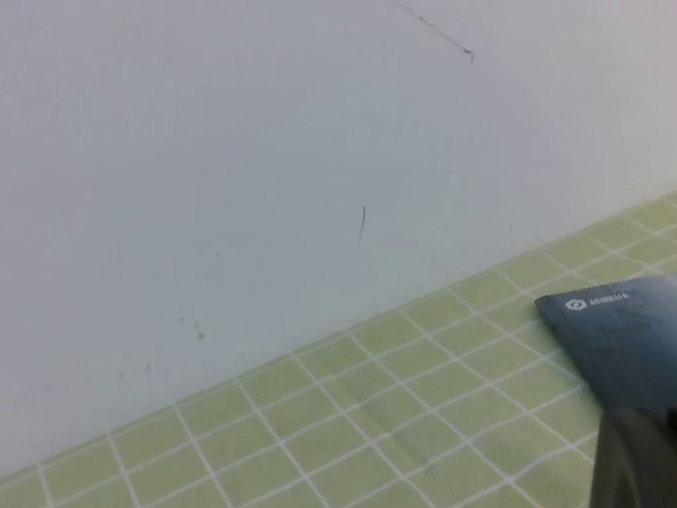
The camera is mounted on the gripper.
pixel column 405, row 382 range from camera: 0.555 metres
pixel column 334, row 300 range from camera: 0.625 metres
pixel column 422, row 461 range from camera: 0.479 metres
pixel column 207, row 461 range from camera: 0.522 metres
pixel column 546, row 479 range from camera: 0.444 metres
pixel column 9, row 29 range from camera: 0.449 metres
